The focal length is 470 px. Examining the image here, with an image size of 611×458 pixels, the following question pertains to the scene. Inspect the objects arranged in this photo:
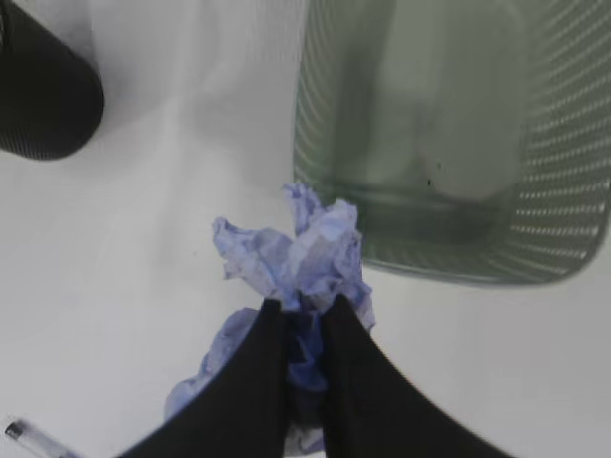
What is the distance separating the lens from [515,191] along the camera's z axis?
30.0 centimetres

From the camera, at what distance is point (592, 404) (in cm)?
29.1

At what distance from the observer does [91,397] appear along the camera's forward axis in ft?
1.014

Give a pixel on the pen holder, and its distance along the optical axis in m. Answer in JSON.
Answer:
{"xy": [43, 96], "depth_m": 0.267}

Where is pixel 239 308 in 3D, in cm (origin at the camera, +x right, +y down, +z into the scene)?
(-4.5, 6.5, 31.0)

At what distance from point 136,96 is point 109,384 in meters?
0.194

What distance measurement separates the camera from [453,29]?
12.46 inches

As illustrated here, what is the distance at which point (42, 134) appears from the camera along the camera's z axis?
0.291 meters

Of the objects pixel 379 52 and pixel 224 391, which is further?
pixel 379 52

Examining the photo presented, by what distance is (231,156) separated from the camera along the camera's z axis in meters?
0.320

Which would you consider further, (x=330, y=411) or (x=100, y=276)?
(x=100, y=276)

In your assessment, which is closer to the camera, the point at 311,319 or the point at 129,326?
the point at 311,319

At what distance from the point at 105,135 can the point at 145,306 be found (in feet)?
0.396

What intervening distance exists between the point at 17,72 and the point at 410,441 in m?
0.263

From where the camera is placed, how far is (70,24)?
336 mm

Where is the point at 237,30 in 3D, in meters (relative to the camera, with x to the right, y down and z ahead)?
(-0.048, -0.126, 0.327)

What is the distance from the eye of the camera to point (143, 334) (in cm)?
31.2

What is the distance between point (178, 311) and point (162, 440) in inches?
10.26

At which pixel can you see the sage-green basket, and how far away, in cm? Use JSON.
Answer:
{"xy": [563, 142], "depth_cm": 26.6}
